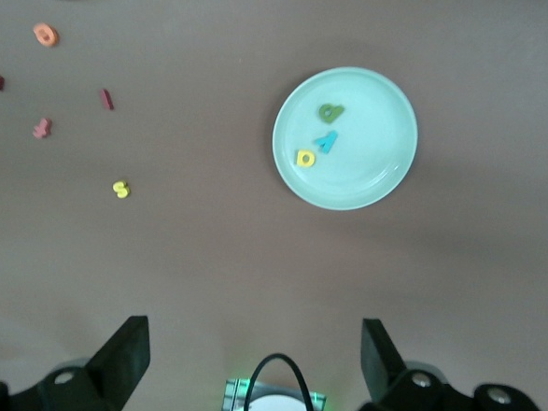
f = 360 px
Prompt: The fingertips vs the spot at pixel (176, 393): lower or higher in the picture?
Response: Higher

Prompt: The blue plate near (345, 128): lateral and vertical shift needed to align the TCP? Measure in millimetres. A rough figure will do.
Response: Right: 104 mm / up: 113 mm

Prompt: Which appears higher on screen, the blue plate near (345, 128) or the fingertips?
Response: The blue plate near (345, 128)

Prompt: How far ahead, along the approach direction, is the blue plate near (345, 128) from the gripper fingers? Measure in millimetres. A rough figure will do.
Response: 364 mm

